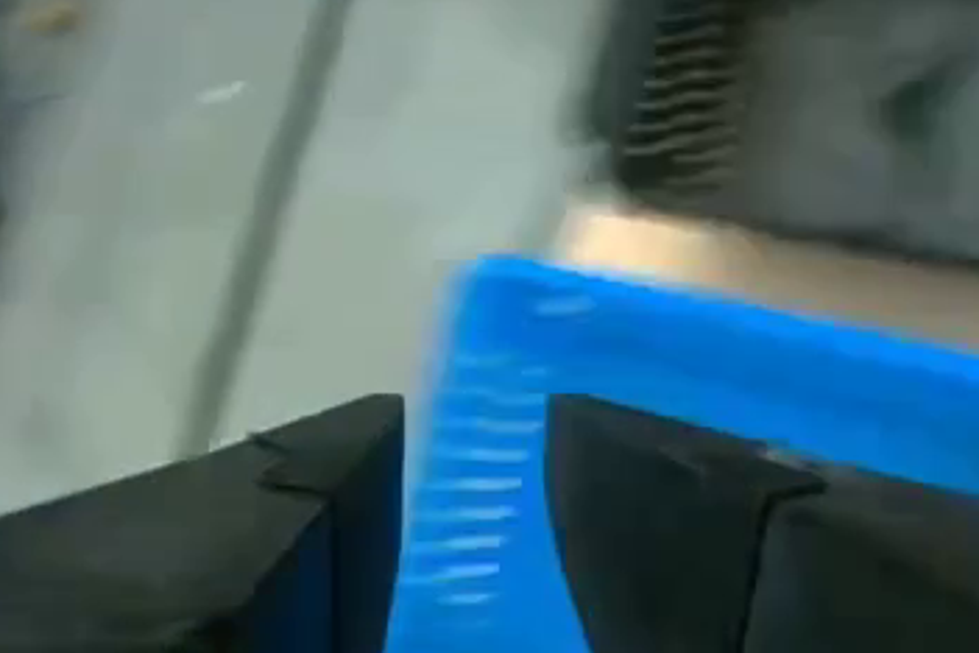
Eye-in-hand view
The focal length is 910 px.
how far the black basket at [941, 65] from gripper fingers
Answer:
That's about 0.217 m.
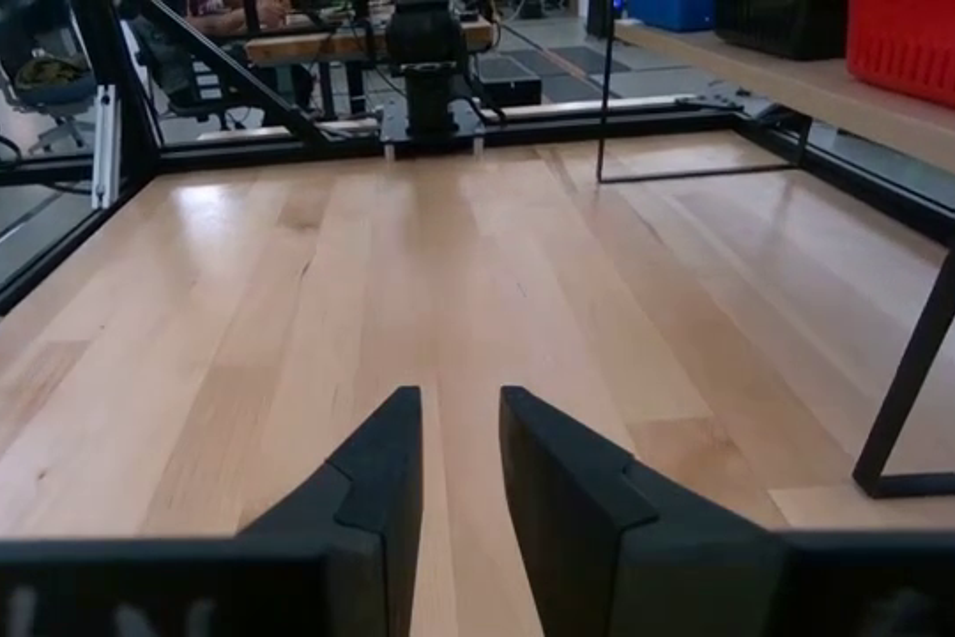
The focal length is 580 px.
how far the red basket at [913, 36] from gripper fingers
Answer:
That's about 0.262 m.
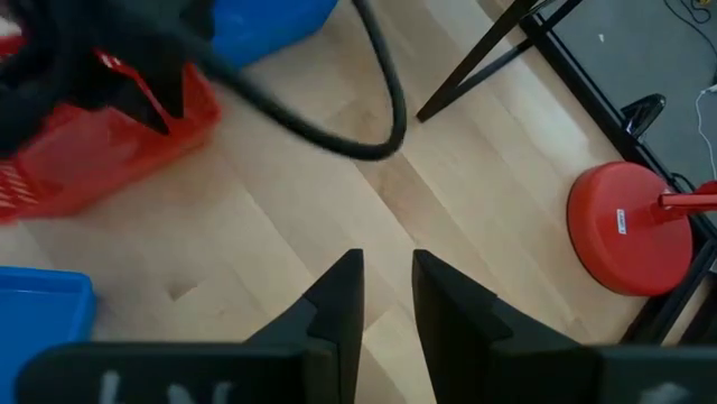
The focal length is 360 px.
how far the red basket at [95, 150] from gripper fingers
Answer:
That's about 0.286 m.
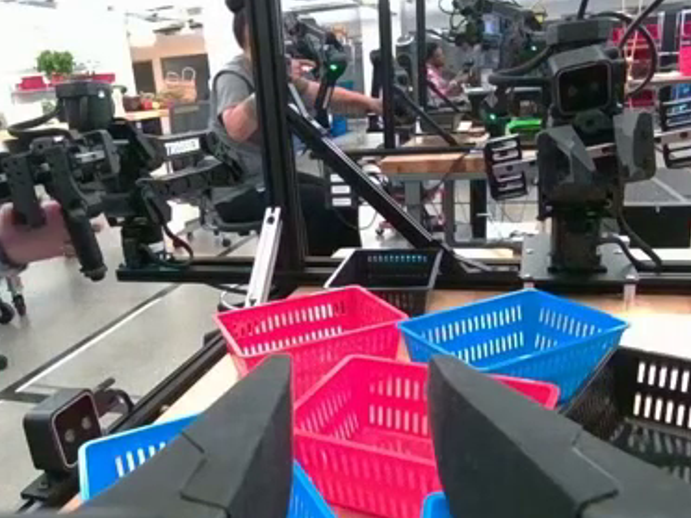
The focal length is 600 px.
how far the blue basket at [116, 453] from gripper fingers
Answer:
That's about 0.308 m.
